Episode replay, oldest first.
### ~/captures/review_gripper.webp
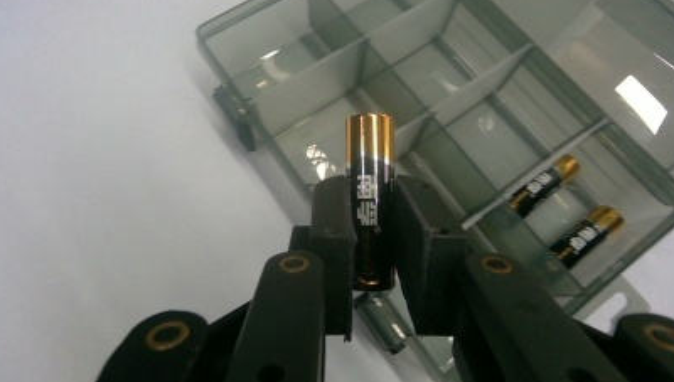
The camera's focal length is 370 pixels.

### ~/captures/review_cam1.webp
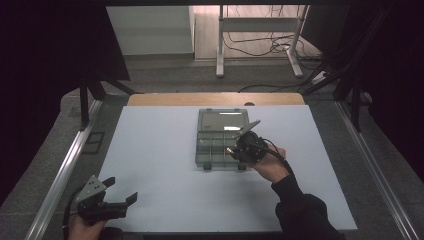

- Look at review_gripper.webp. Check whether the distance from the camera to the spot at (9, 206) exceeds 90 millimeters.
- Yes
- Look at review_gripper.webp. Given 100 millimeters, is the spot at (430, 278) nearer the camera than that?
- Yes
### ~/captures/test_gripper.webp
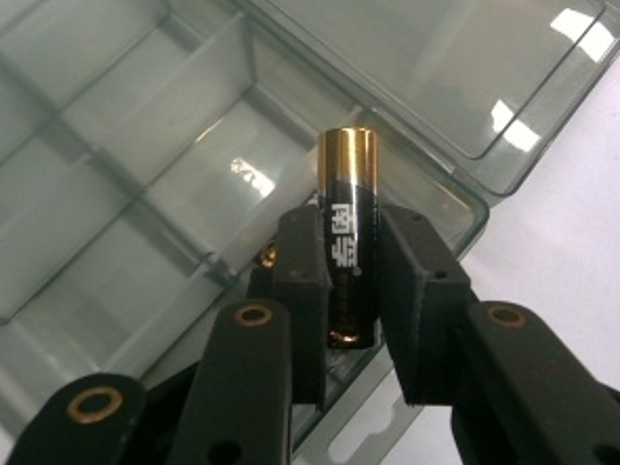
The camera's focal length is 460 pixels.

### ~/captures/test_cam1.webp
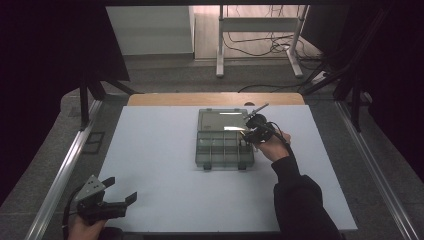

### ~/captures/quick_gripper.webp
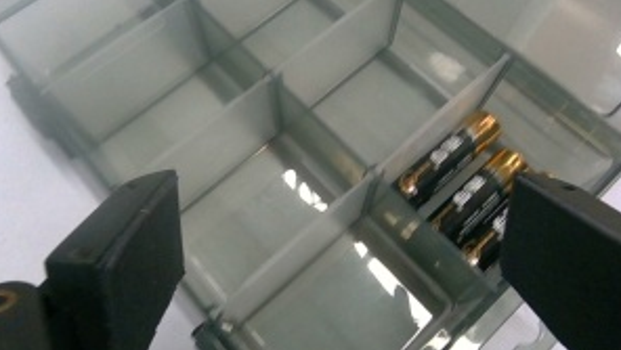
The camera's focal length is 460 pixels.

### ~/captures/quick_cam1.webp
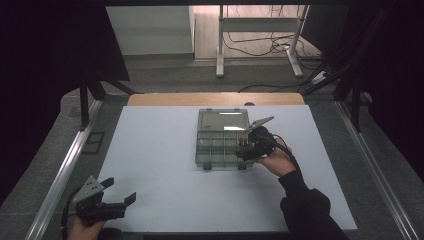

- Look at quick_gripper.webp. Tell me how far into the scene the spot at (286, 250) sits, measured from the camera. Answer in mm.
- 130 millimeters
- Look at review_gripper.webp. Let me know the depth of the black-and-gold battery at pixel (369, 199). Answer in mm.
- 89 millimeters
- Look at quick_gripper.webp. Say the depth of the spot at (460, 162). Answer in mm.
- 171 millimeters
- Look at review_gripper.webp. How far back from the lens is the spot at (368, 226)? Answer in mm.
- 89 millimeters
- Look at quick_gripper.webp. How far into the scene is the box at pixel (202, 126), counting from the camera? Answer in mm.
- 146 millimeters
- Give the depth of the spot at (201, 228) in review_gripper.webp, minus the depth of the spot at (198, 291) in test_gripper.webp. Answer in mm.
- 40 millimeters
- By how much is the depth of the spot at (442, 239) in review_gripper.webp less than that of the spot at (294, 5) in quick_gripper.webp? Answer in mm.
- 146 millimeters
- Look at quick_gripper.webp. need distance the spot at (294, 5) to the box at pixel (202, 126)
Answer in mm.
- 99 millimeters
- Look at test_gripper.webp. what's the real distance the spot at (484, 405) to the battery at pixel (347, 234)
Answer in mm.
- 38 millimeters
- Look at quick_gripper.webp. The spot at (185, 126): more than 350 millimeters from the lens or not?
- No
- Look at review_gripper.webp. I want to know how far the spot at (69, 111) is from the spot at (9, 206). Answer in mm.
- 58 millimeters
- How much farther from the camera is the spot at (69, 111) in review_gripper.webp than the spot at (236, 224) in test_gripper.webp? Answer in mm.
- 36 millimeters
